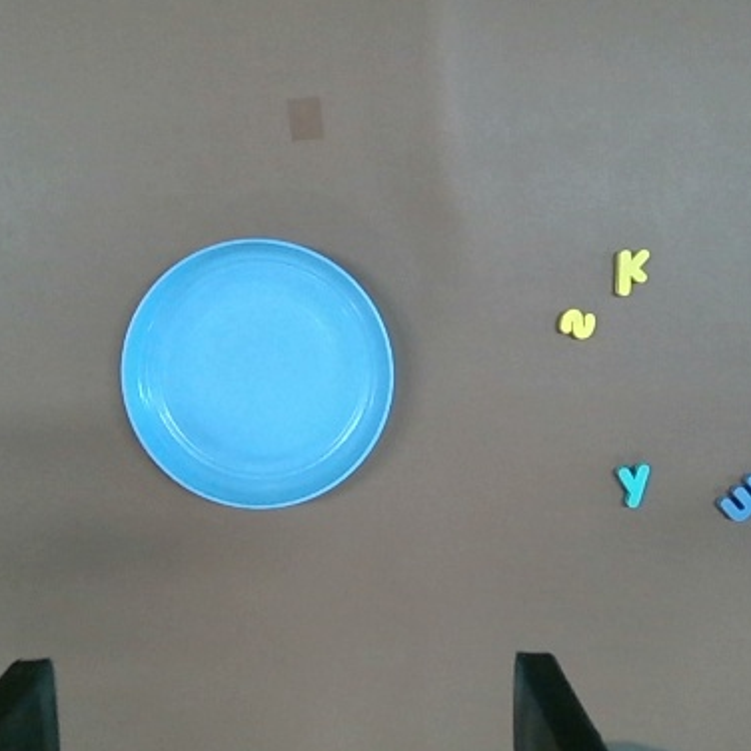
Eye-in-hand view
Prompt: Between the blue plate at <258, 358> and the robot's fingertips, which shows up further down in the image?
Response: The robot's fingertips.

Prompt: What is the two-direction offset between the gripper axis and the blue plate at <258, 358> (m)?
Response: 0.050m left and 0.040m up.

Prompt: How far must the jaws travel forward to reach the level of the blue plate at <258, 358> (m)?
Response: About 0.421m.

